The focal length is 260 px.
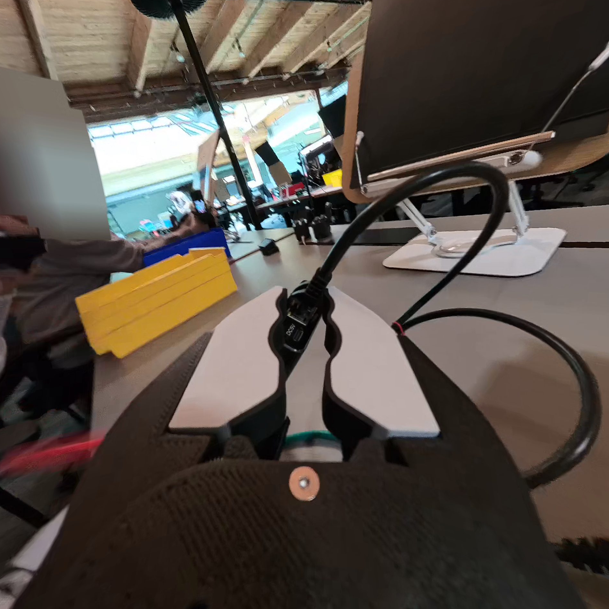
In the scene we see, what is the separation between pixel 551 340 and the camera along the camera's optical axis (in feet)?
0.68

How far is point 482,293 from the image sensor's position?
31.8cm

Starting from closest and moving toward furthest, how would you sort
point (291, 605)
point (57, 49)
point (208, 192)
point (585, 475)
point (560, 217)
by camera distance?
point (291, 605) < point (585, 475) < point (560, 217) < point (208, 192) < point (57, 49)

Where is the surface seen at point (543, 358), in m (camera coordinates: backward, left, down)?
(-0.215, -0.199, 0.044)

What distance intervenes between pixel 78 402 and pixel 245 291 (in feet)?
3.22

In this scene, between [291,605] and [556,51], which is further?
[556,51]

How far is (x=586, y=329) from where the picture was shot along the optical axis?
0.23m

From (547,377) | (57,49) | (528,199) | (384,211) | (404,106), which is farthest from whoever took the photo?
(57,49)

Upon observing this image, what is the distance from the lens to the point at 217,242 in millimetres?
949

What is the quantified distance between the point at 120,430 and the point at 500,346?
287mm

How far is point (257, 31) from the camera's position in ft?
15.65

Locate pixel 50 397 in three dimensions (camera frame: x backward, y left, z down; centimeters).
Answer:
(-88.0, 85.7, 31.2)

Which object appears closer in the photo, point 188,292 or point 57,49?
point 188,292

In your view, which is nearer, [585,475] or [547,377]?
[585,475]

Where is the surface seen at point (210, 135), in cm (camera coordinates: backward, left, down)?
(-129.7, 46.9, -84.5)

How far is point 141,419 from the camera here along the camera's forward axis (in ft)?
0.22

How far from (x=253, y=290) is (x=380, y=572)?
56.5 cm

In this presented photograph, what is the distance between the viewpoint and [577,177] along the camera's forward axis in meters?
2.61

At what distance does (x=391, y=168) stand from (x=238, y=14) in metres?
5.46

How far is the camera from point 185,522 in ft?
0.15

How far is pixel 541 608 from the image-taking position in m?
0.04

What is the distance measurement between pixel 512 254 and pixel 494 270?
0.05 m

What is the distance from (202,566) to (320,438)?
0.622 ft
